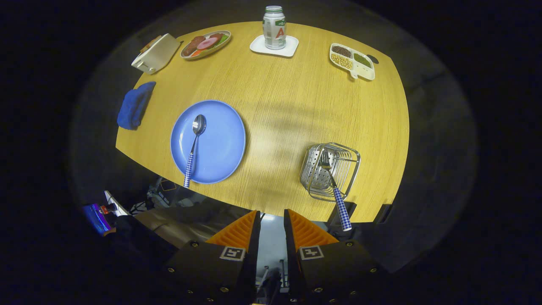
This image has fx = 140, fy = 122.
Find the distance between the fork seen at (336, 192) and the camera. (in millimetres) I'd estimate 208 millimetres.
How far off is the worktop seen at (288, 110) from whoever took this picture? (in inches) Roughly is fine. It's 12 inches away.
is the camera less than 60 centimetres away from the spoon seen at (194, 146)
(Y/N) Y.
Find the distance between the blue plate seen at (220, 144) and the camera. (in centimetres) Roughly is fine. Somewhere near 31 centimetres.
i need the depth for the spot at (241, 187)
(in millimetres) It's roughly 311 millimetres from the lens.
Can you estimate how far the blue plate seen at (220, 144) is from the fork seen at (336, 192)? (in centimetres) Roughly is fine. Approximately 27 centimetres.
